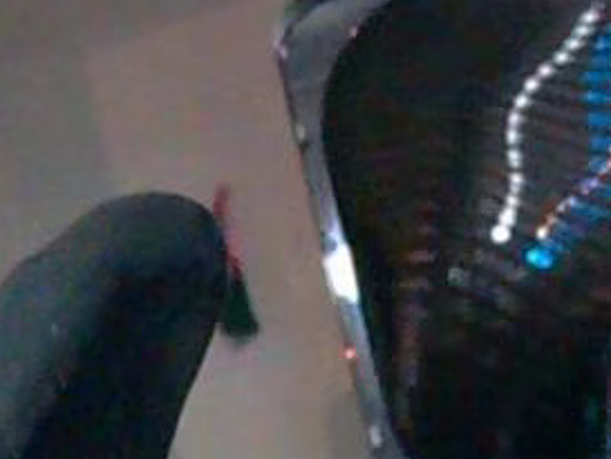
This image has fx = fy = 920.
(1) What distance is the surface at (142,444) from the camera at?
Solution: 0.087 meters
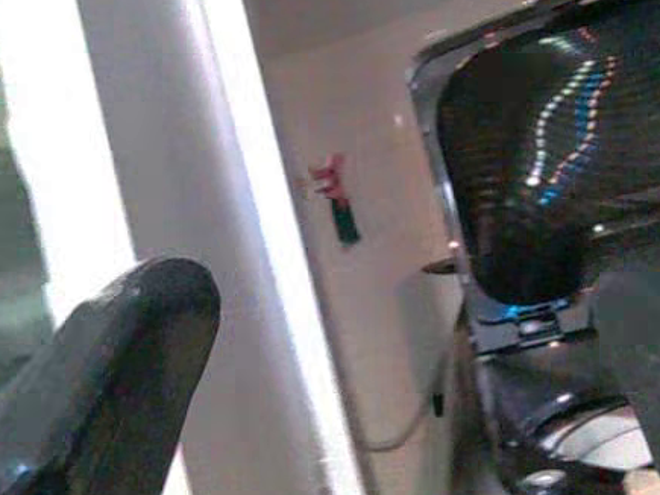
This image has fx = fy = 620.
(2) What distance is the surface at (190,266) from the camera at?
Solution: 0.100 meters
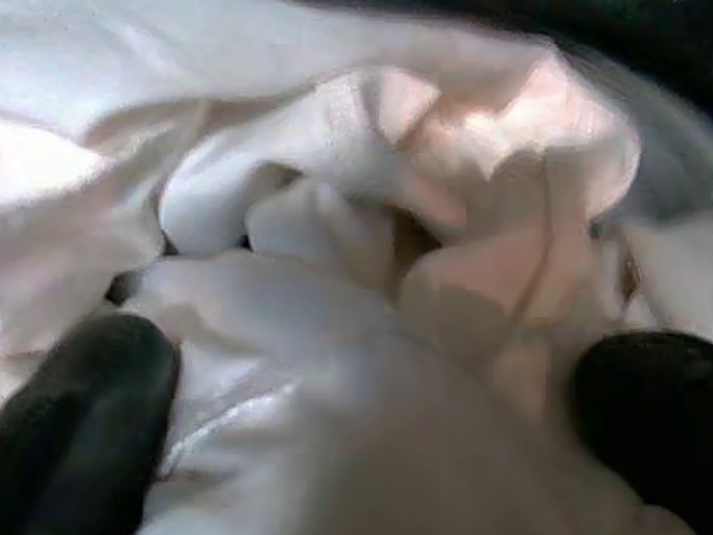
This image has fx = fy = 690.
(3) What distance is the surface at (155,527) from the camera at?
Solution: 0.069 meters
